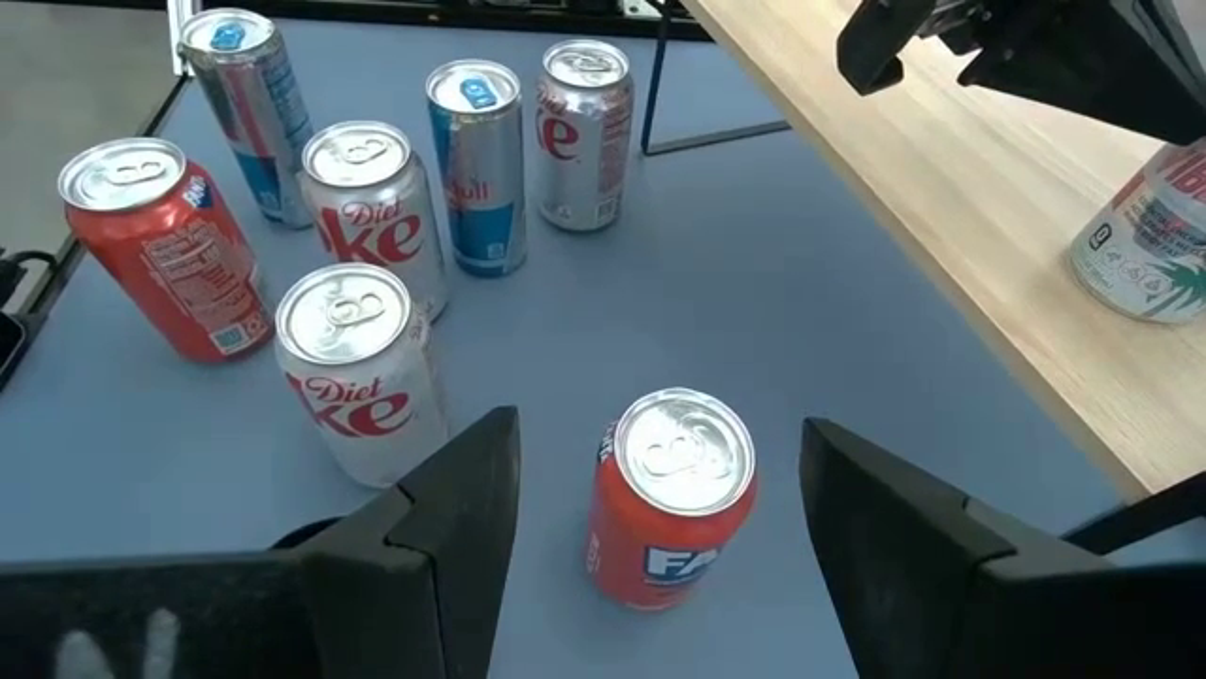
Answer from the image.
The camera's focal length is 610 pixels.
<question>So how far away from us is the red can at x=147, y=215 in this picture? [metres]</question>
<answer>0.290</answer>
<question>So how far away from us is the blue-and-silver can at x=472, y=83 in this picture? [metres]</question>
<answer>0.348</answer>
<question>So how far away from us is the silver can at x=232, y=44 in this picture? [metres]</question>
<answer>0.354</answer>
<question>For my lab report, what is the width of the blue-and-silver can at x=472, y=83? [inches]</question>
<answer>2.0</answer>
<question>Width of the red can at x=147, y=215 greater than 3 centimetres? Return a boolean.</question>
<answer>True</answer>
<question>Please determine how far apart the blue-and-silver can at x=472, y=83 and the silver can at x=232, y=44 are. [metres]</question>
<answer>0.145</answer>
